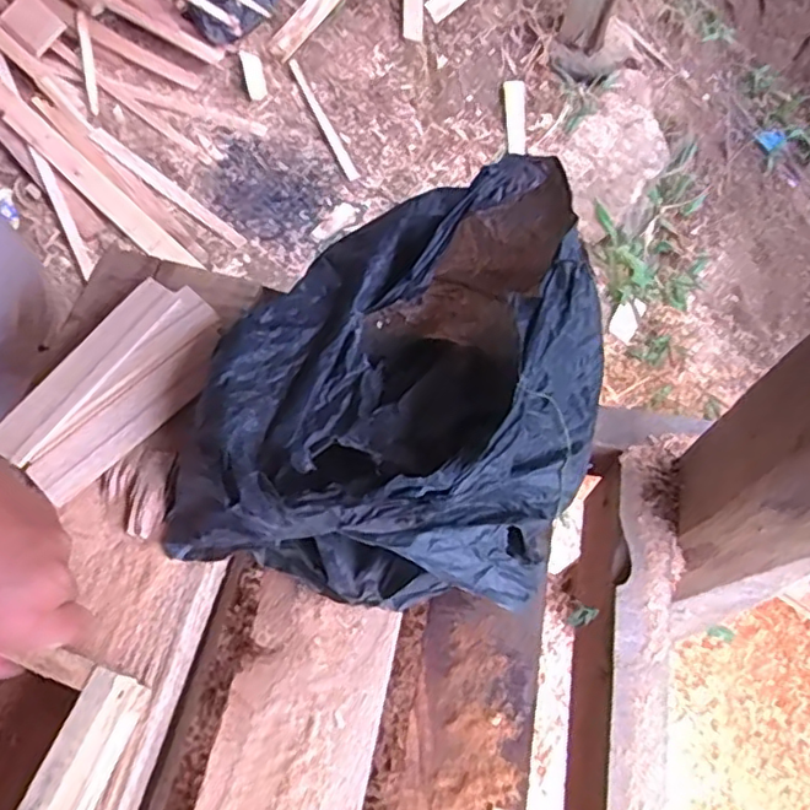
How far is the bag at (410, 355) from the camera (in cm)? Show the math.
Edges: (503, 155), (506, 609)
True size ~ 30.1 cm
Size in pixels = sqrt((506 - 503)**2 + (609 - 155)**2) = 454 px
Focal length ~ 730 px
Depth = focal length * true size / size in pixels = 730 * 30.1 / 454 = 48.4 cm
